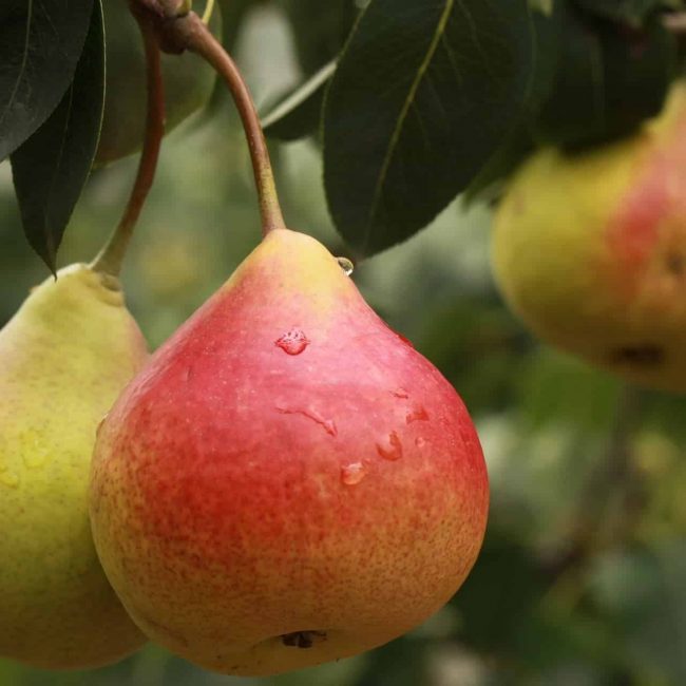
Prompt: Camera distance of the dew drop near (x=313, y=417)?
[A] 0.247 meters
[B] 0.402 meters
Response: B

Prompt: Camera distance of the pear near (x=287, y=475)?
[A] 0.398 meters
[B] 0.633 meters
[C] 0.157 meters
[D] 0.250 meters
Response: A

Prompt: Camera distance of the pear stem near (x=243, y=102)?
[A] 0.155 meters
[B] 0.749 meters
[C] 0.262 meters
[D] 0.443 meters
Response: D

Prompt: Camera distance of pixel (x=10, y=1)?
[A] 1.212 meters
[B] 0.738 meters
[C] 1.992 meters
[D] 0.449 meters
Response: D

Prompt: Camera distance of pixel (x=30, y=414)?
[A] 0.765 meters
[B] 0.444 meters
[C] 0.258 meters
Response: B

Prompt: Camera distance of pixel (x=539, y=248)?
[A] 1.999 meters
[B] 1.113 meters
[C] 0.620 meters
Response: C

